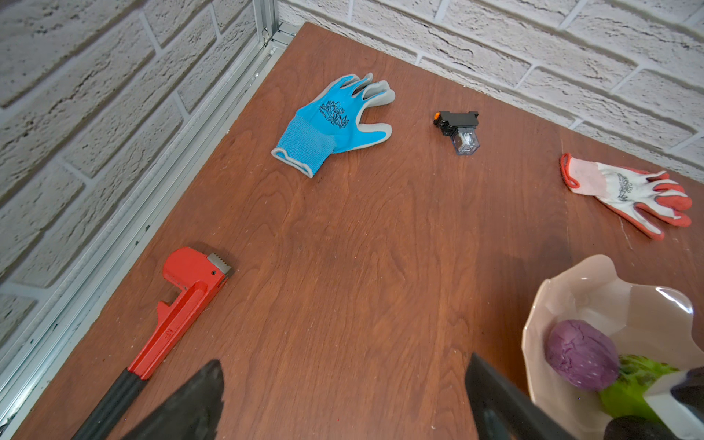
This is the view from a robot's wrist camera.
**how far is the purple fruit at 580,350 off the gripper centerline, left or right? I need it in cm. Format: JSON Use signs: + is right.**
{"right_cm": 23.5}

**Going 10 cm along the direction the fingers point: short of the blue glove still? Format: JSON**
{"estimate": true}

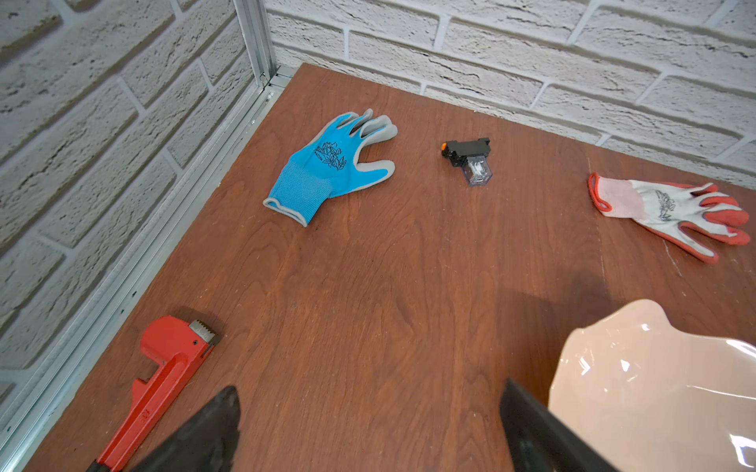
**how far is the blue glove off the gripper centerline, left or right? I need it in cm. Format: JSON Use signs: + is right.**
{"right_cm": -6.6}

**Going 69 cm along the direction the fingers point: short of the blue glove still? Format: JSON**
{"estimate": false}

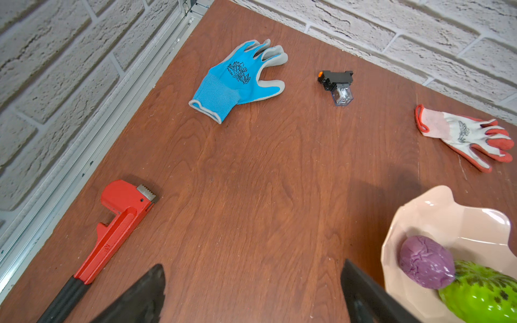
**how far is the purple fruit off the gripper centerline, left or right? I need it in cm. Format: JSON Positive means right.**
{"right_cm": 22.5}

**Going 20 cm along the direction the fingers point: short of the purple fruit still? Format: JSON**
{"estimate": false}

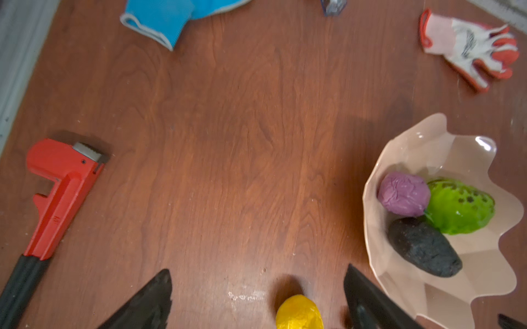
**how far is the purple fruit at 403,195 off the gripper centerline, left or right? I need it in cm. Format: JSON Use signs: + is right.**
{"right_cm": 18.8}

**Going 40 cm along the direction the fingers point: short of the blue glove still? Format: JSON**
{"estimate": false}

